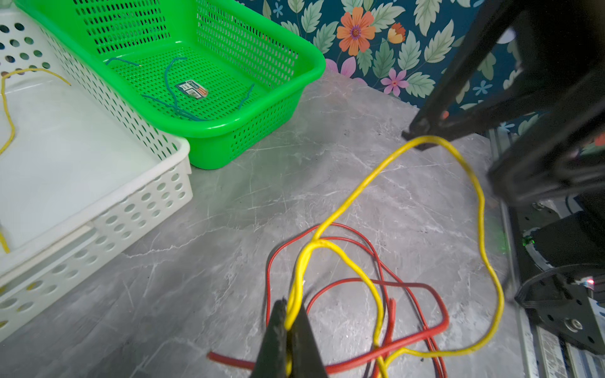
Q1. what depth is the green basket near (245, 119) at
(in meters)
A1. 0.22m

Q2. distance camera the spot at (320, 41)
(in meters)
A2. 0.55m

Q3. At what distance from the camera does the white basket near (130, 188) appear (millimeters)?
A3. 170mm

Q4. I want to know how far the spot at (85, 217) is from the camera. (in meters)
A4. 0.15m

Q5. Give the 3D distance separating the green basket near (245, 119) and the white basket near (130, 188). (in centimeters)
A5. 12cm

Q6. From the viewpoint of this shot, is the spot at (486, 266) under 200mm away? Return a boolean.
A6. false

